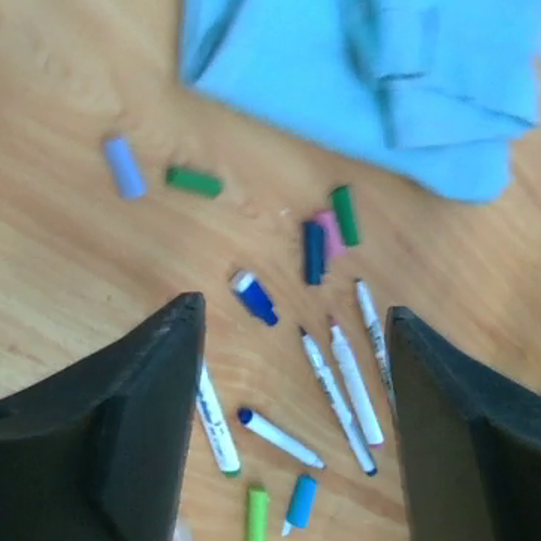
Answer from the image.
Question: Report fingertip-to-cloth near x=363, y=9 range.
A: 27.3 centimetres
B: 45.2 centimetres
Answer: A

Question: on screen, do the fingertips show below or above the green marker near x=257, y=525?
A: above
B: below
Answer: A

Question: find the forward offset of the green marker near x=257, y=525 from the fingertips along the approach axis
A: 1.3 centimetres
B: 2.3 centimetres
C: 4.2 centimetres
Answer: A

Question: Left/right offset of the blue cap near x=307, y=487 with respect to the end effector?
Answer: right 0.8 centimetres

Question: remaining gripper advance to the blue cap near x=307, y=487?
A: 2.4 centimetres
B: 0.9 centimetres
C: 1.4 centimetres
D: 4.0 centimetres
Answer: D

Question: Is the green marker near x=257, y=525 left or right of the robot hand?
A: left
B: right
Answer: A

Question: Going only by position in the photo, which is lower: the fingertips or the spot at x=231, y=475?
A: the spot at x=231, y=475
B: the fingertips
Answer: A

